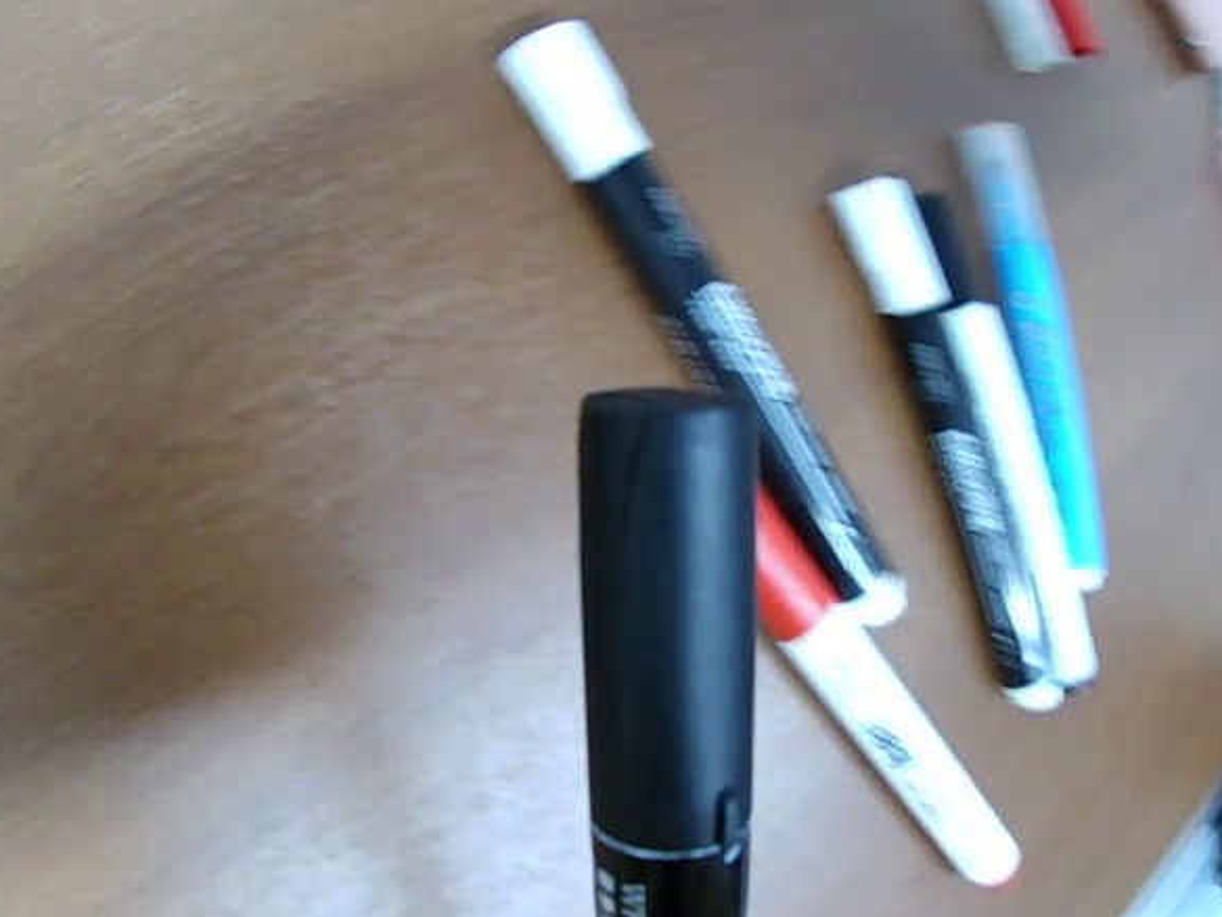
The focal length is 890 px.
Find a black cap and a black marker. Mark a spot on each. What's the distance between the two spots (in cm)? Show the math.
Black cap: at (668, 459), depth ≈ 6.5 cm
Black marker: at (557, 72), depth ≈ 15.2 cm
Gap in the image plane ≈ 8.6 cm
Depth gap = 15.2 − 6.5 = 8.7 cm
Distance = √(gap in the image plane² + depth gap²) = √(8.6² + 8.7²) = 12.2 cm
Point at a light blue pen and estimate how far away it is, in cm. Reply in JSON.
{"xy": [994, 151], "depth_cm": 21.7}
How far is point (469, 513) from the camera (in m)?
0.161
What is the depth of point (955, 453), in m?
0.208
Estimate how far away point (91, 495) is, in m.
0.127
